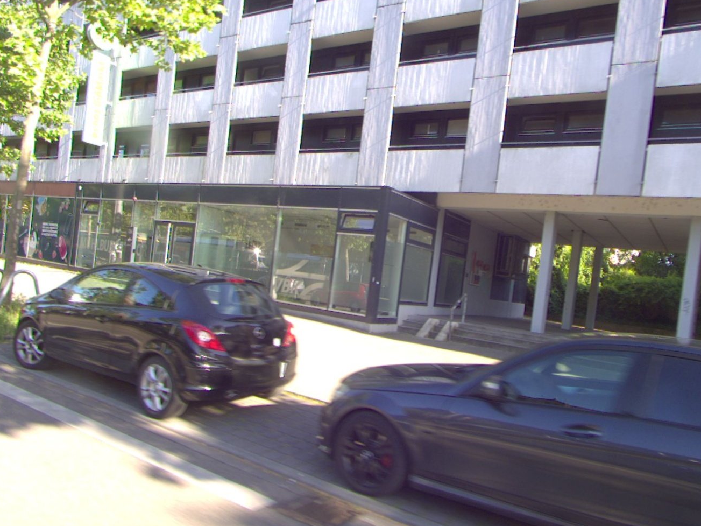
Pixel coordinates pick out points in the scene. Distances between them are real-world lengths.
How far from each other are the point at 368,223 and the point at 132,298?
13538mm

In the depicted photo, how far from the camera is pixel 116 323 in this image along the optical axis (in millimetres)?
5714

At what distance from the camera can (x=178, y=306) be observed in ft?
17.5

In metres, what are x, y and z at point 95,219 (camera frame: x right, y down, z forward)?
(-11.68, -1.86, 25.38)

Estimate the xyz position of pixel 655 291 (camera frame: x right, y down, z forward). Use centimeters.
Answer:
(1601, 143, 2685)

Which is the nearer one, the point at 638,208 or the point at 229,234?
the point at 638,208

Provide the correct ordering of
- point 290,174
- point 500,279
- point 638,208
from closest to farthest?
point 638,208 → point 290,174 → point 500,279

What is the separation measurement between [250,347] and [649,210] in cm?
1338

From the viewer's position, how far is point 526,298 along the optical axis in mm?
31289

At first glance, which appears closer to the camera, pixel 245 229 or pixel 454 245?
pixel 454 245

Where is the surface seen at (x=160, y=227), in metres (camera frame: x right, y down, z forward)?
(-8.17, -1.43, 23.59)

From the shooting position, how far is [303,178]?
20266 mm

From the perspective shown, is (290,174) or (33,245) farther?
(33,245)

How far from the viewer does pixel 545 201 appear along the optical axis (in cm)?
1640

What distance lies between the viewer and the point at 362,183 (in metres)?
18.7

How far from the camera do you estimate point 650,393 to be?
3.06 m

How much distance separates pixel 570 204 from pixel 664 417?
45.8 ft

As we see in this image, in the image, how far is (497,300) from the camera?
24255 mm

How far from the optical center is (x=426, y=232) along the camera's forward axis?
18685 millimetres

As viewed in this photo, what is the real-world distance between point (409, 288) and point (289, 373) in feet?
99.5

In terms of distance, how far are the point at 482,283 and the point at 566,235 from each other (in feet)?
12.8

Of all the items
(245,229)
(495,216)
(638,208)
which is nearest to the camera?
(638,208)

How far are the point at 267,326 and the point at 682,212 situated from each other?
13255mm
